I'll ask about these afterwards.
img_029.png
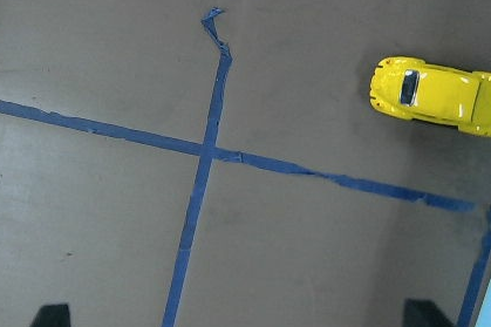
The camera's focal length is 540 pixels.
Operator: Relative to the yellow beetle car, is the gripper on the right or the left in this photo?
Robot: left
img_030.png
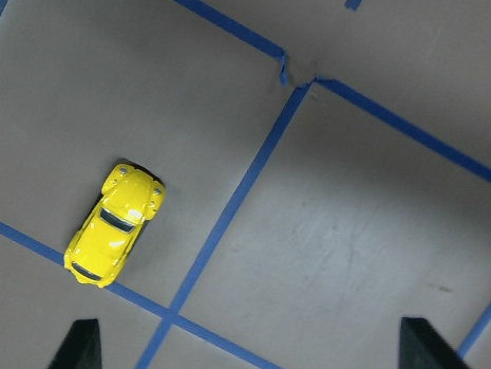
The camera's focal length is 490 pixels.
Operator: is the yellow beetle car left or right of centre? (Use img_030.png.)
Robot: left
